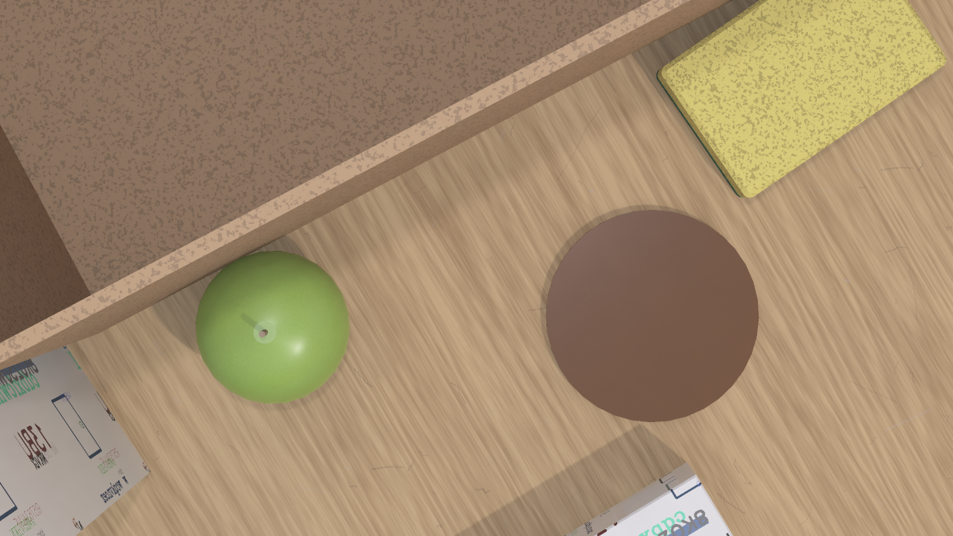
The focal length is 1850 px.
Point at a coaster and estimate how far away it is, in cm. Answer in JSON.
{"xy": [652, 316], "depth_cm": 79.3}
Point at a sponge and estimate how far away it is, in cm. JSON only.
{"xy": [795, 80], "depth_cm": 76.7}
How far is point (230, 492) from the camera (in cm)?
80.1
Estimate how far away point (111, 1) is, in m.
0.789
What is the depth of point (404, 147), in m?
0.575
